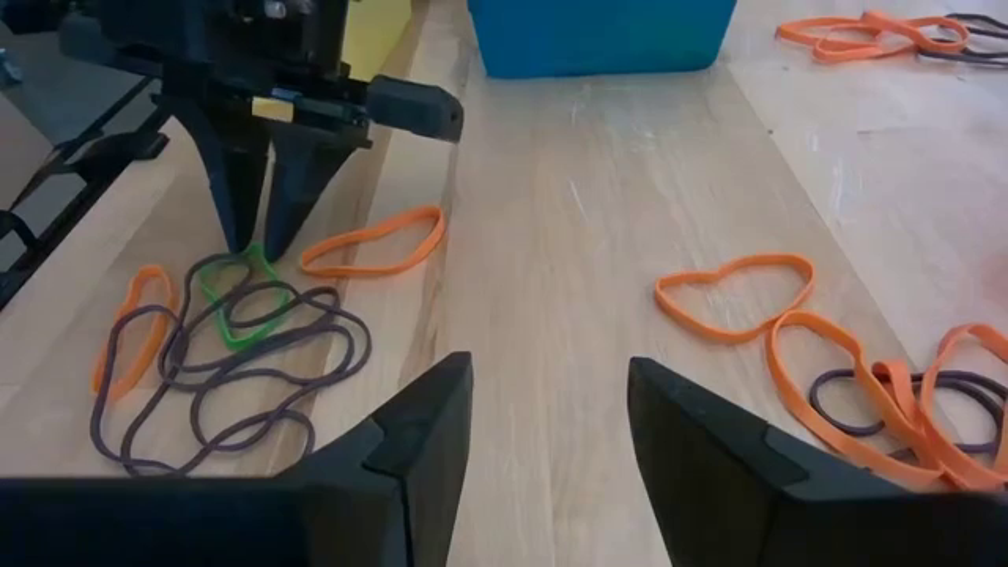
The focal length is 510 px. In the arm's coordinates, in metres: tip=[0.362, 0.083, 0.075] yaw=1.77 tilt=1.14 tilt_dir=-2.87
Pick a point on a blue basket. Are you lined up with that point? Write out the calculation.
Blue basket: at (547, 38)
Spot straight below the gripper: (576, 516)
Error right in the image ≈ 0.010 m, after correcting for the viewing angle (in raw pixels, the point is left of the landing spot)
Error up in the image ≈ 0.303 m
Image right, in the arm's axes = (cos(yaw), sin(yaw)) = (cos(1.77), sin(1.77)) = (-0.198, 0.980)
Image up, in the arm's axes = (-sin(yaw), cos(yaw)) = (-0.980, -0.198)
Move = error right · image right + error up · image up = 0.010 · (-0.198, 0.980) + 0.303 · (-0.980, -0.198) = (-0.299, -0.050) m
New position = tip + move = (0.362, 0.083) + (-0.299, -0.050) = (0.063, 0.033) m
Distance to move = √((-0.299)² + (-0.050)²) = 0.303 m
Lined up (within 0.02 m)? 0.303 ≥ 0.02, so no
